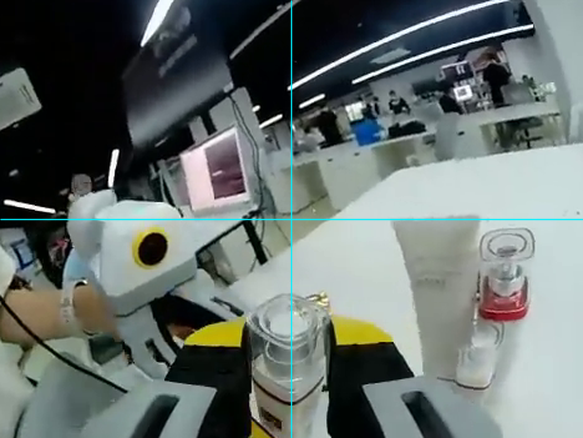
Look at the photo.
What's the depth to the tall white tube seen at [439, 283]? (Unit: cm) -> 15.6 centimetres
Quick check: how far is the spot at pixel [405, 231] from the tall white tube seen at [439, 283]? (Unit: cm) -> 4.5 centimetres
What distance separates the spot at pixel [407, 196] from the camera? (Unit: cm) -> 77.6 centimetres
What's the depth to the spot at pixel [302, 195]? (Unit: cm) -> 396.4 centimetres
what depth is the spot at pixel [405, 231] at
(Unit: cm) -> 16.5 centimetres
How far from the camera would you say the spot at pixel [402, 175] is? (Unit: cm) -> 104.5 centimetres
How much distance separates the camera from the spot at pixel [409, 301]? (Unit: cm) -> 34.9 centimetres
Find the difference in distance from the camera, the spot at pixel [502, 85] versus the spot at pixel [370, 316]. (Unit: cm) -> 202.8 centimetres
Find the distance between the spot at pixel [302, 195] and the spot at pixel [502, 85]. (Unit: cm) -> 346.5 centimetres
